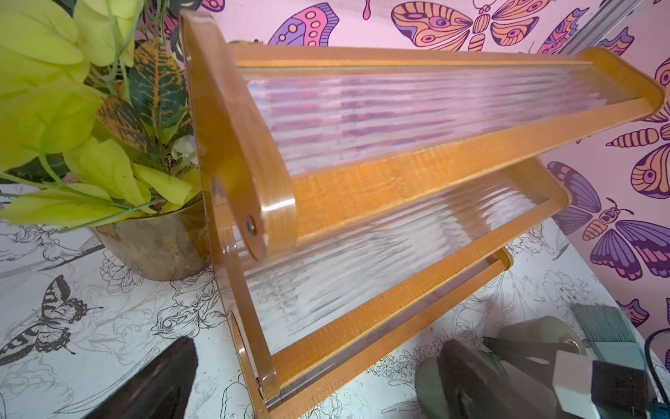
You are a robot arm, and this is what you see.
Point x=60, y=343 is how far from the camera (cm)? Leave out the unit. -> 25.1
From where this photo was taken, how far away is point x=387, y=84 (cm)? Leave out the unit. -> 16.3
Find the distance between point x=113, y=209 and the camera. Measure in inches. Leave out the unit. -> 6.7
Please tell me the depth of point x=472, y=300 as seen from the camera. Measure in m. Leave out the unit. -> 0.457
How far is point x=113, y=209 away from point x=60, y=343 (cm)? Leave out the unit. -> 20.6
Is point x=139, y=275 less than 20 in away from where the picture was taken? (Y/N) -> Y.
